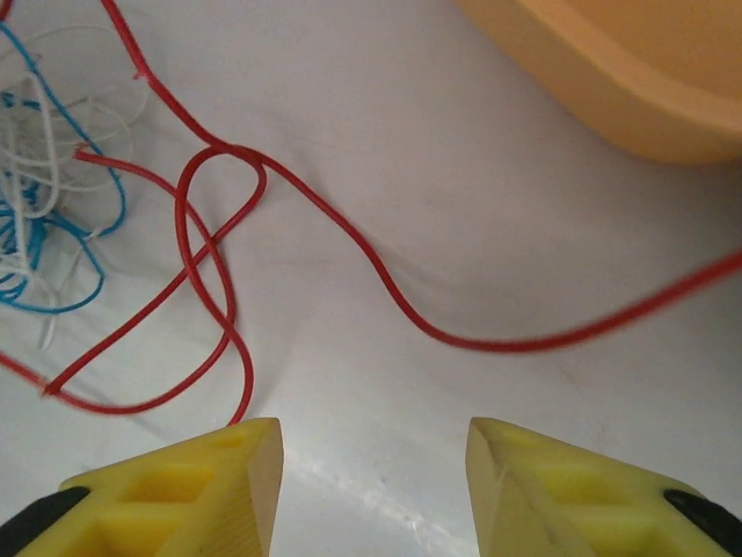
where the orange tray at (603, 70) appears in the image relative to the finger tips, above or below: above
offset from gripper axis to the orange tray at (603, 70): 0.043 m to the right, 0.069 m up
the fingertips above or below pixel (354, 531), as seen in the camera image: above
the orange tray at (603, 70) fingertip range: 0.086 m
